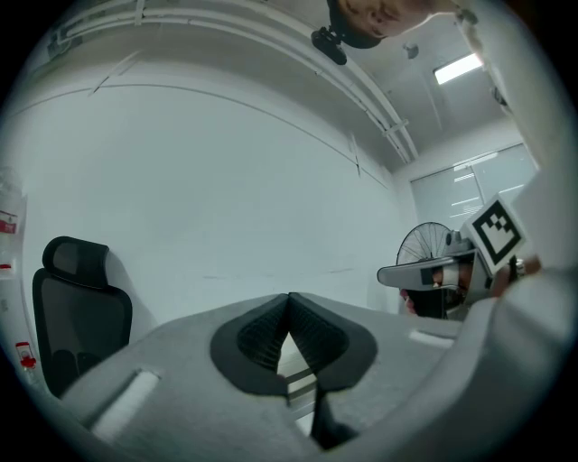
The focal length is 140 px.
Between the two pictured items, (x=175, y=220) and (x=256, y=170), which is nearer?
(x=175, y=220)

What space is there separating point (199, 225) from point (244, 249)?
0.740ft

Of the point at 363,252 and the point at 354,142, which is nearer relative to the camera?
the point at 363,252

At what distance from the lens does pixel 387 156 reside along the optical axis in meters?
2.114

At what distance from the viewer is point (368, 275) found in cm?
108.8

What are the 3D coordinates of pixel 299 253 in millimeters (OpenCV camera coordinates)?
(65, 146, 753)

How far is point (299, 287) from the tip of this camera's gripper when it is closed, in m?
0.666

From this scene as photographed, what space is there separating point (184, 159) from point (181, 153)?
38 mm

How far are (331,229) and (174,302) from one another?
96.0 cm

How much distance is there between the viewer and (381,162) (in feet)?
6.272

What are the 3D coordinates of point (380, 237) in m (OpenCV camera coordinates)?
(1.017, 0.117, 1.325)

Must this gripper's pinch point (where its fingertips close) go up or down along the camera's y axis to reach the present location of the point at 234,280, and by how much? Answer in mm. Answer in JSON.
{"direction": "down", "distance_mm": 181}

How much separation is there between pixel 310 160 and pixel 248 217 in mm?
651

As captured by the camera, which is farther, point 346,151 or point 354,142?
point 354,142

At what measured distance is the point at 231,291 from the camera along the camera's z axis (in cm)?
54.0

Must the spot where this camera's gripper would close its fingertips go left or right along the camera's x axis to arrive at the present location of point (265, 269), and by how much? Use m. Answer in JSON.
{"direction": "left", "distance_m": 0.113}

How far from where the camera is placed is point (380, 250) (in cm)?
128.1

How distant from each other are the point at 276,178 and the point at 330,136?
2.943ft

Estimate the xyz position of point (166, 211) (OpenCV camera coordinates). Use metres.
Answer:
(-0.505, -0.065, 0.458)

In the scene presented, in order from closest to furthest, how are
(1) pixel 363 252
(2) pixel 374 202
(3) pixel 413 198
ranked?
(1) pixel 363 252 → (2) pixel 374 202 → (3) pixel 413 198

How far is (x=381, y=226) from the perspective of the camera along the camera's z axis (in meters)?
1.383

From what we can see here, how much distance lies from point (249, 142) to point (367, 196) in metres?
1.236

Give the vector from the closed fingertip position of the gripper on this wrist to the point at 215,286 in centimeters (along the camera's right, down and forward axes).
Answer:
(-31.3, 19.8, 40.0)

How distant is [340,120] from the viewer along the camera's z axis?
1.465 metres

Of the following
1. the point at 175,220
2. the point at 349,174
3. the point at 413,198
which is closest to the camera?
the point at 175,220

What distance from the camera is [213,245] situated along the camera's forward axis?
0.539 m

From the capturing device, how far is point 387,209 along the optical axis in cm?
160.0
